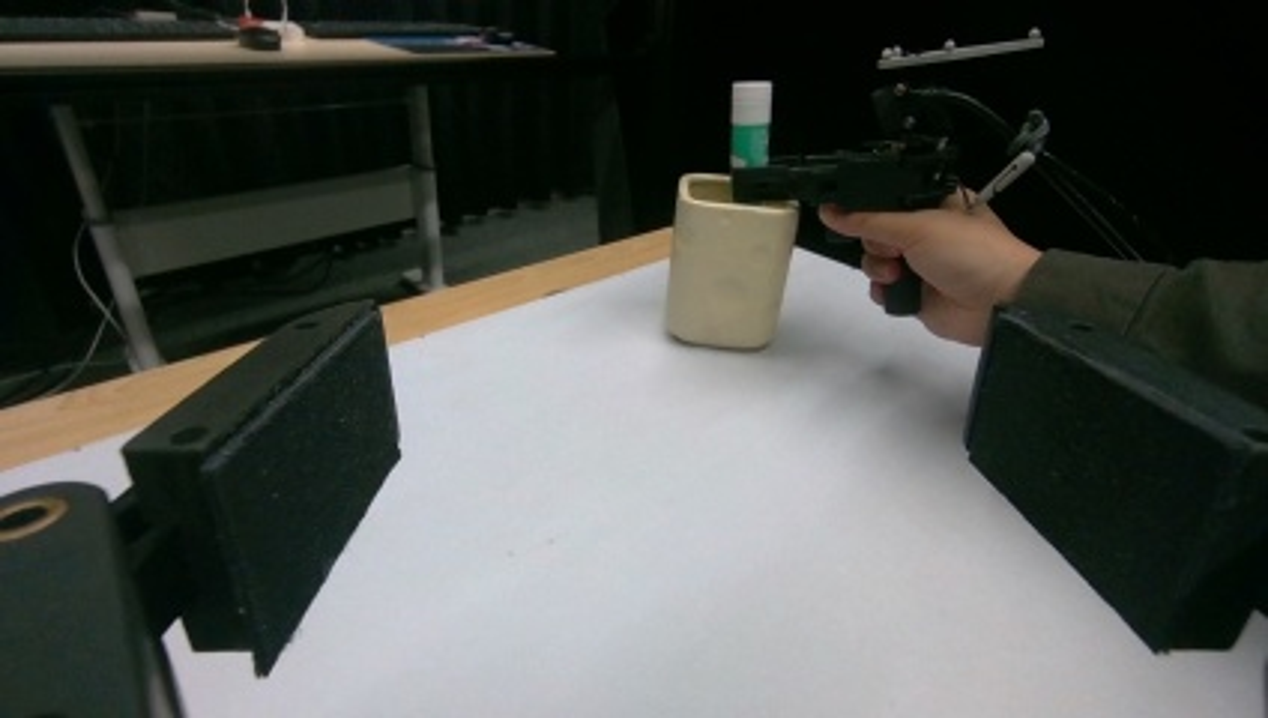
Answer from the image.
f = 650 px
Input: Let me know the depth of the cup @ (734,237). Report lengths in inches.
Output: 16.9 inches
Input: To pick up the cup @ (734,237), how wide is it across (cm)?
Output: 7.9 centimeters
